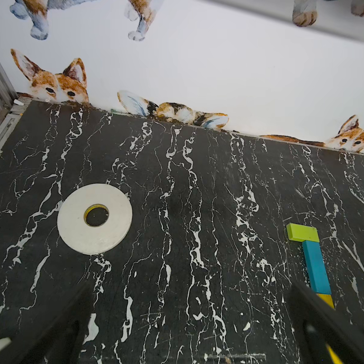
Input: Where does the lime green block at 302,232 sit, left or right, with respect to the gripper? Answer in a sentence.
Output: To grasp the lime green block at 302,232, the jaws have to slide right.
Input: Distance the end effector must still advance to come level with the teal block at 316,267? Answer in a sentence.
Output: Moving straight along its axis, the tool tip reaches the level of the teal block at 316,267 after 204 millimetres.
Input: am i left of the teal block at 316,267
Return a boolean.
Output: true
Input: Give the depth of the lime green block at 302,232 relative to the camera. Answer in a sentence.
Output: The range from the camera to the lime green block at 302,232 is 414 millimetres.
